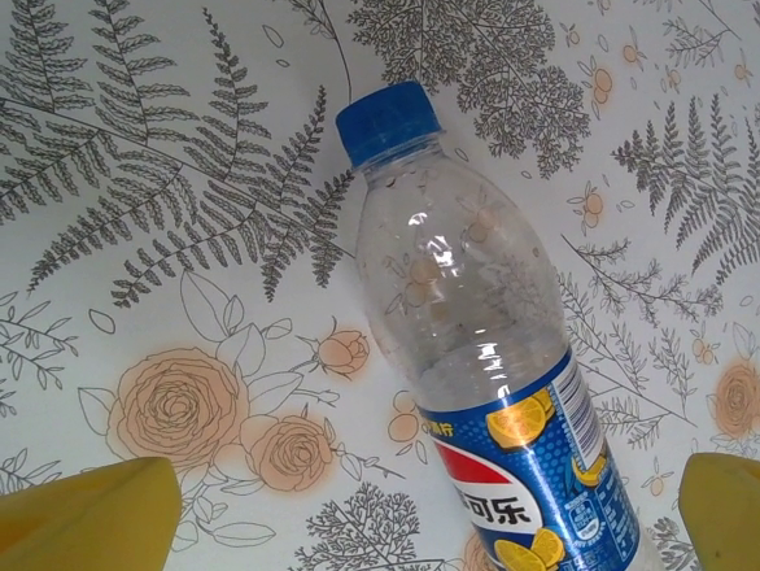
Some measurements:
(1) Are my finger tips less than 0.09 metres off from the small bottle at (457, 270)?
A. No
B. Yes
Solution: B.
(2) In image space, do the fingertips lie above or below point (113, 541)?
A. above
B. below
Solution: A.
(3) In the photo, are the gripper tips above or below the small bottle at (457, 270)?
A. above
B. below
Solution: B.
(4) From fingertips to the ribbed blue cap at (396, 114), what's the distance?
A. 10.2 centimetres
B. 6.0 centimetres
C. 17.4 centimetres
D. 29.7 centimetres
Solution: A.
